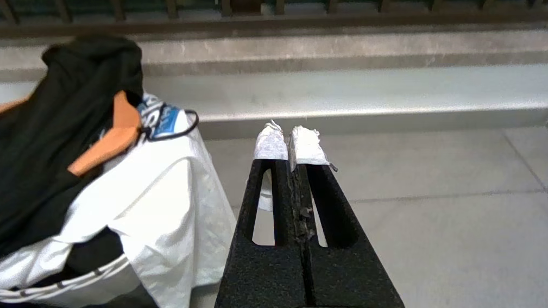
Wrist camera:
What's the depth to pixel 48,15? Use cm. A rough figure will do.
81 centimeters
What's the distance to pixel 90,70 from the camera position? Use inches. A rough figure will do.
24 inches
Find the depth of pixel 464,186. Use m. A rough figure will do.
0.91 meters
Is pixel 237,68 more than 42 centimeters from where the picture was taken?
yep
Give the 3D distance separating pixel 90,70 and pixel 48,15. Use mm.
353 millimeters
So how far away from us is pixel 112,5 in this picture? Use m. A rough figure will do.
0.80 meters
